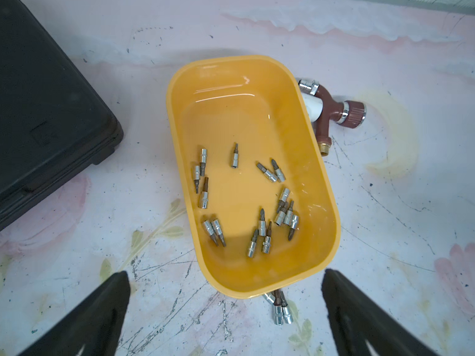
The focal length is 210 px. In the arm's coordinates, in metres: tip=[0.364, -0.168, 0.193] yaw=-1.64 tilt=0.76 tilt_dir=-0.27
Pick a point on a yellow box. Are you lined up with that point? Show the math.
Yellow box: pixel (234, 100)
Spot straight below the gripper: (204, 254)
Error right in the image ≈ 0.043 m
Error up in the image ≈ 0.192 m
Image right, in the arm's axes = (cos(yaw), sin(yaw)) = (cos(-1.64), sin(-1.64)) = (-0.069, -0.998)
Image up, in the arm's axes = (-sin(yaw), cos(yaw)) = (0.998, -0.069)
Move = error right × image right + error up × image up = 0.043 × (-0.069, -0.998) + 0.192 × (0.998, -0.069) = (0.189, -0.056) m
Target = tip + move = (0.364, -0.168) + (0.189, -0.056) = (0.553, -0.224) m
Length of the move = √(0.189² + (-0.056)²) = 0.197 m
Lined up (within 0.02 m)? 0.197 ≥ 0.02, so no
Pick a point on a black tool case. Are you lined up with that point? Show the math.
Black tool case: pixel (24, 123)
Spot straight below the gripper: (204, 254)
Error right in the image ≈ -0.171 m
Error up in the image ≈ 0.110 m
Image right, in the arm's axes = (cos(yaw), sin(yaw)) = (cos(-1.64), sin(-1.64)) = (-0.069, -0.998)
Image up, in the arm's axes = (-sin(yaw), cos(yaw)) = (0.998, -0.069)
Move = error right × image right + error up × image up = -0.171 × (-0.069, -0.998) + 0.110 × (0.998, -0.069) = (0.122, 0.163) m
Target = tip + move = (0.364, -0.168) + (0.122, 0.163) = (0.486, -0.005) m
Length of the move = √(0.122² + 0.163²) = 0.204 m
Lined up (within 0.02 m)? 0.204 ≥ 0.02, so no
